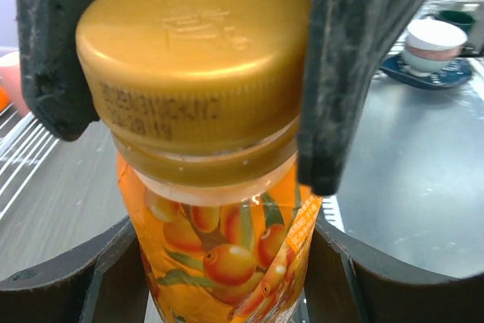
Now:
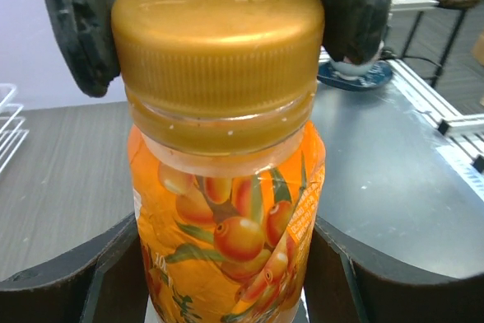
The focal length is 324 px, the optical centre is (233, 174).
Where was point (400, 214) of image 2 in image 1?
[462, 228]
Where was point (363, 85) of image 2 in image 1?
[435, 83]
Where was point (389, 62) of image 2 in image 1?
[469, 60]
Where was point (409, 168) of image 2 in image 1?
[478, 179]
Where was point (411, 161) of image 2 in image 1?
[481, 172]
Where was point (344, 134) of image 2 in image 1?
[407, 135]
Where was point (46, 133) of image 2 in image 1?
hidden
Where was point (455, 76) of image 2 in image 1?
out of view
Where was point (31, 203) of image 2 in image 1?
[88, 170]
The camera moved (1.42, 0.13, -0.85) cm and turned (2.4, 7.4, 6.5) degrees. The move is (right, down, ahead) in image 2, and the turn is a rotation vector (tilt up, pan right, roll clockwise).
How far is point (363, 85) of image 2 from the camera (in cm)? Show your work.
Same point in image 1: (435, 83)
Lens distortion: small
With the camera's turn undone = (435, 83) rotated by (-2.4, -7.4, -6.5) degrees = (369, 85)
Shift in x = 369 - 363 = 6 px, too small to triangulate
Depth by eye ≈ 78.9 cm
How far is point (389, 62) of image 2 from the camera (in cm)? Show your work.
Same point in image 1: (469, 60)
Lens distortion: small
With the camera's turn undone = (469, 60) rotated by (-2.4, -7.4, -6.5) degrees = (396, 62)
Shift in x = 396 - 389 = 7 px, too small to triangulate
Depth by eye ≈ 90.5 cm
